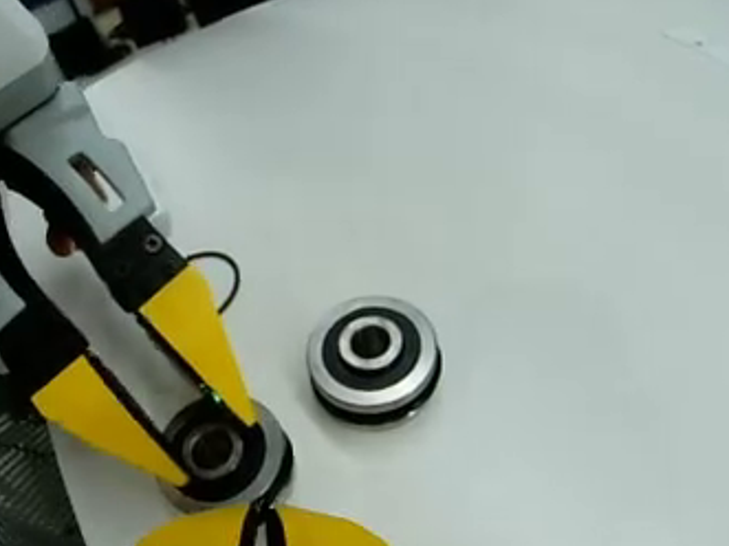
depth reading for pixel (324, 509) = 13cm
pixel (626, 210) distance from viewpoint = 20cm
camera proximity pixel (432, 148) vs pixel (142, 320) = Pixel (142, 320)
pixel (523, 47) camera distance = 34cm
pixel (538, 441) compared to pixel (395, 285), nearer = Pixel (538, 441)
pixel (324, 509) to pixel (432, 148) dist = 19cm
